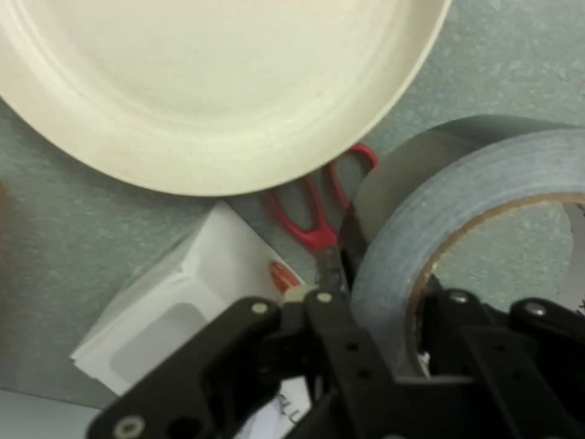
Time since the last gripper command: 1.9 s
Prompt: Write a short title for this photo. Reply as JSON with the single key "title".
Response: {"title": "Gripper Holding a Roll of Tape"}

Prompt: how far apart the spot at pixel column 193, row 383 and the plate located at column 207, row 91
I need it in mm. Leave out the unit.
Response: 198

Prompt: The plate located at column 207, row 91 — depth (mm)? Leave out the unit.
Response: 256

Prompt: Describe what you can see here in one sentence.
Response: A black gripper is at a roll of silvery tape, with a pale round plate, red-handled scissors and a white box nearby on a speckled surface.

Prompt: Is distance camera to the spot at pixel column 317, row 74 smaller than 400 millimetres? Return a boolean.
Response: true

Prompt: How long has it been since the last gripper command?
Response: It has been 1.9 s since the last gripper command.

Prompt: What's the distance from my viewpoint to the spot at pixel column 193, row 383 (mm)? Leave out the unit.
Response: 92

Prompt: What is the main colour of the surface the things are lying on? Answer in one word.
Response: Grey

